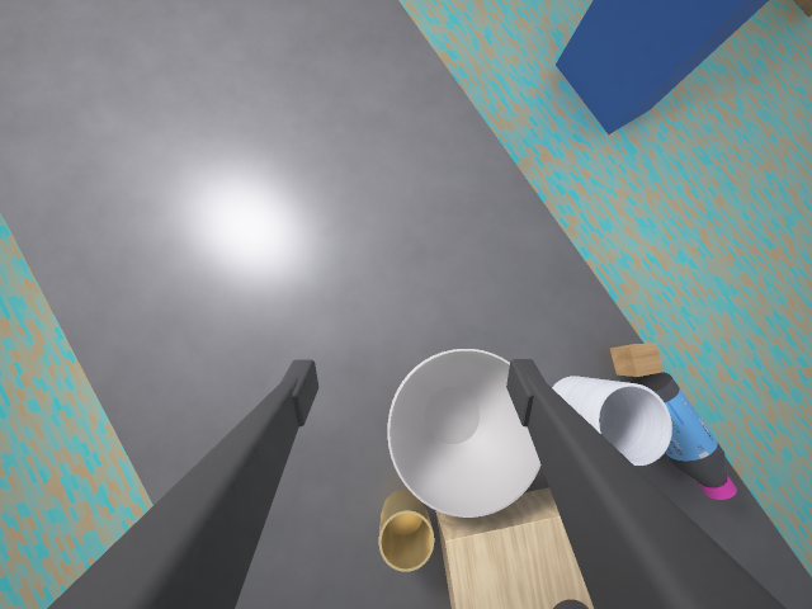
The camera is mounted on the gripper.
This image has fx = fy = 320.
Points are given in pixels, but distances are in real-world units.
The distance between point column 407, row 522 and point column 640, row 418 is 11in.
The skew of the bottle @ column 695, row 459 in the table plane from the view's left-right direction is 58 degrees.
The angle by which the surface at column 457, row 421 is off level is 0 degrees.
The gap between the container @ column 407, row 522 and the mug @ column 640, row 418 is 6in.
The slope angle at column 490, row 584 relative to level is 0 degrees.
